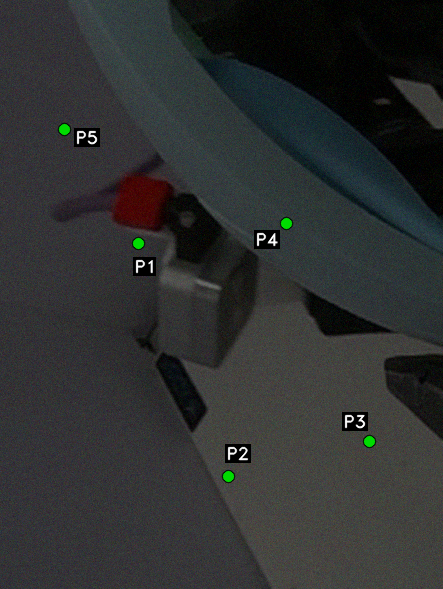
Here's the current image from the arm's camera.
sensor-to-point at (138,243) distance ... 94.5 centimetres
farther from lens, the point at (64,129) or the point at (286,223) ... The point at (64,129)
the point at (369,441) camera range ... 70.4 centimetres
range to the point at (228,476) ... 83.0 centimetres
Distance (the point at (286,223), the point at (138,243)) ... 85.1 centimetres
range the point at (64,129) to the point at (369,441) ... 40.6 centimetres
